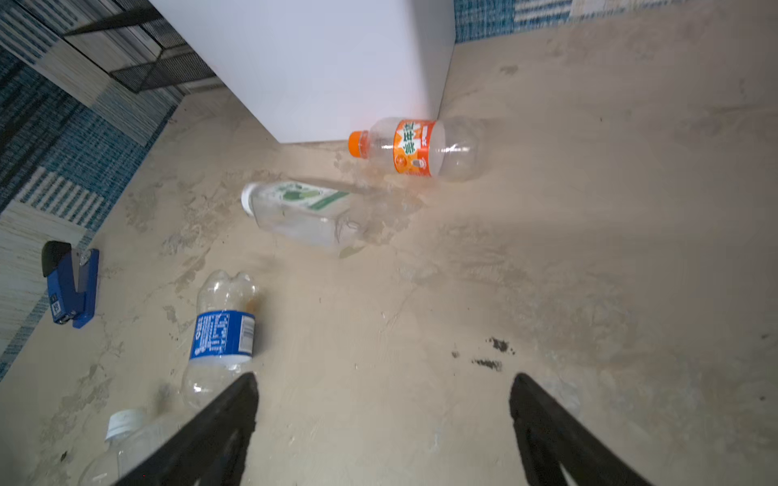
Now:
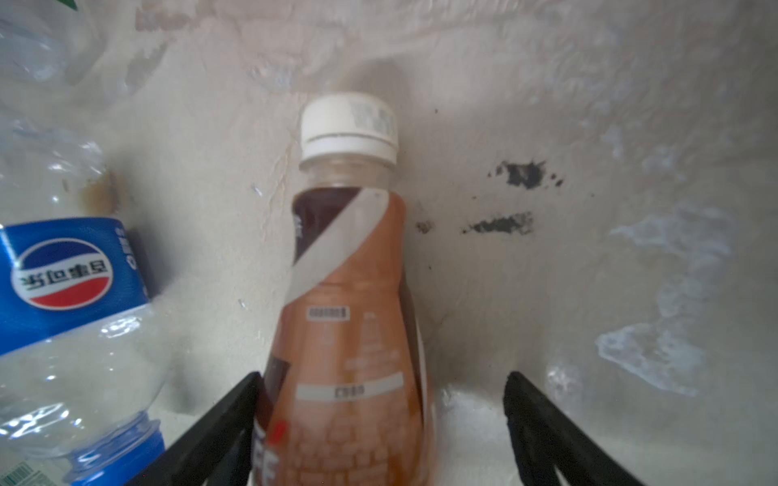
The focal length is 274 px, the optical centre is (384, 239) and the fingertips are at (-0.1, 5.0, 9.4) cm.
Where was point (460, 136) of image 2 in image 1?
[476, 321]
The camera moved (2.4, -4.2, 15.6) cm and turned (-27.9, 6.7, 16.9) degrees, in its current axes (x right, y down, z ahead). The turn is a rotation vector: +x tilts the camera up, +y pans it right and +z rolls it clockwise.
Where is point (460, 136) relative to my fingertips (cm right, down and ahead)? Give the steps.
In image 1: (476, 321)
Lens distortion: small, but non-square pixels can throw off triangulation
Depth ~ 10.1 cm
Right of the camera ~ 2.8 cm
Down from the camera ~ -3.6 cm
From the fingertips = (right, down, depth) - fingertips = (2.8, -3.6, 10.1) - (-0.1, 5.0, 9.4) = (2.9, -8.6, 0.7) cm
Between the fingers? no
